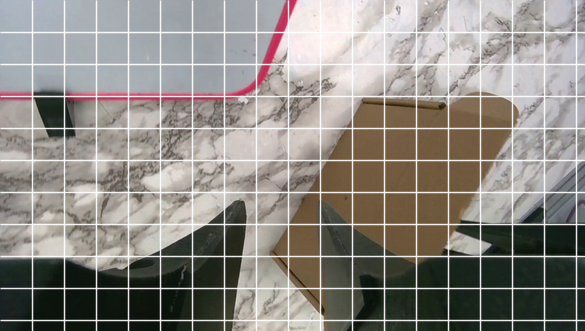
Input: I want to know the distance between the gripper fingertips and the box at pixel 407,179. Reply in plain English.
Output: About 11.6 cm.
